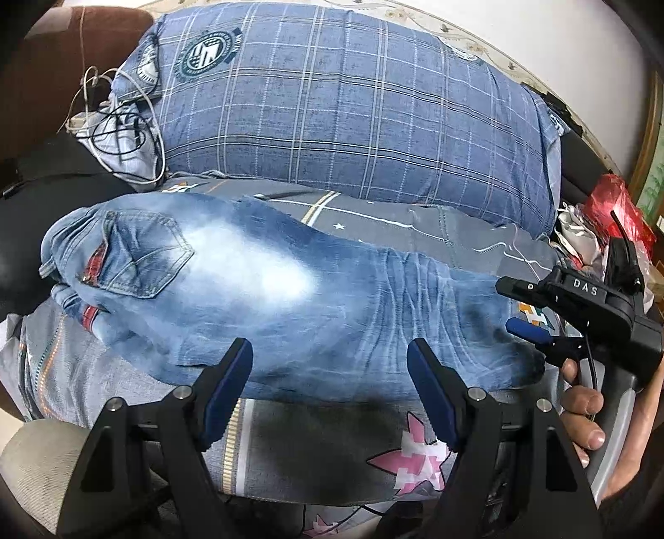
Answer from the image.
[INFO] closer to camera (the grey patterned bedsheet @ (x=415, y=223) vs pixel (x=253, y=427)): Pixel (x=253, y=427).
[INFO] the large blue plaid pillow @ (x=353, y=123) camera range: 43 centimeters.
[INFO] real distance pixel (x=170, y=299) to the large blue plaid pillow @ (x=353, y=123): 43 centimeters.
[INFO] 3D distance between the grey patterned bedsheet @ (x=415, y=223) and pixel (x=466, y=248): 9 centimeters.
